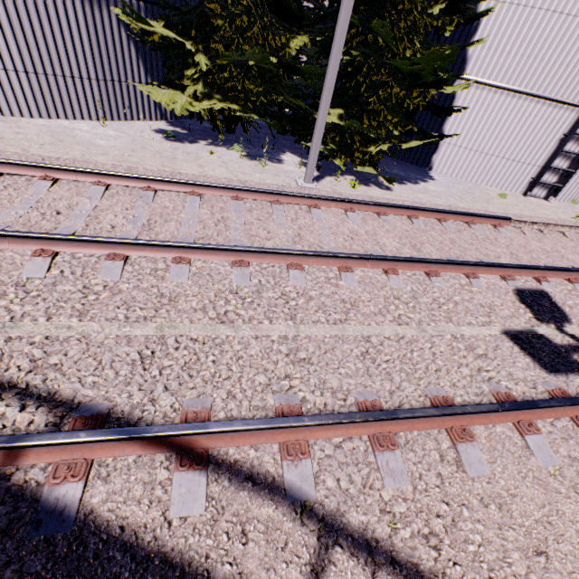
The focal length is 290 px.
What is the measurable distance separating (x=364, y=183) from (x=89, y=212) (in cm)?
675

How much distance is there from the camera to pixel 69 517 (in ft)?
5.86

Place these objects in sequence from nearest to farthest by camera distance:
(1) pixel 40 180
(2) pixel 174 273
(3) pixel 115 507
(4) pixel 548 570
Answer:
(3) pixel 115 507 < (4) pixel 548 570 < (2) pixel 174 273 < (1) pixel 40 180

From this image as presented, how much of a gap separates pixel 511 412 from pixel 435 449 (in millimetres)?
976

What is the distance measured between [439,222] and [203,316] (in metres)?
5.79

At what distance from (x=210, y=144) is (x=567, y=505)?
968 centimetres

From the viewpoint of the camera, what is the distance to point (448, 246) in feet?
19.0

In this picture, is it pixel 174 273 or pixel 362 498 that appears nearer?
pixel 362 498

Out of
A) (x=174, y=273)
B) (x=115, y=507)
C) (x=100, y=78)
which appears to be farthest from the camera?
(x=100, y=78)

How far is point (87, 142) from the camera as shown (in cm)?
684

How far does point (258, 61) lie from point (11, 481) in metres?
8.16

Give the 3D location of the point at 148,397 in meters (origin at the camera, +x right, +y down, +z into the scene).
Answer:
(-1.18, 0.91, 2.44)

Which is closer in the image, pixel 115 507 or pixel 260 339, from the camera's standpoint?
pixel 115 507

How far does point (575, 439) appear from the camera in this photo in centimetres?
289

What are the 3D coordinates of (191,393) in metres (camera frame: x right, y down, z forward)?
(-0.86, 0.91, 2.53)

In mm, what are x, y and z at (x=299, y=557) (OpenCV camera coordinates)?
(67, 1717, 1854)

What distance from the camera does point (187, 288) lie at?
11.8ft

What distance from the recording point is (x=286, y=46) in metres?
7.36

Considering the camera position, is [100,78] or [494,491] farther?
[100,78]

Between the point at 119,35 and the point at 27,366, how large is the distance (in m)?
9.04

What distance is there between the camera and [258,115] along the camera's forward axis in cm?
835

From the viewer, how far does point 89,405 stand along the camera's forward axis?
2291 mm

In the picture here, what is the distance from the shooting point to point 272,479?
2.14 meters
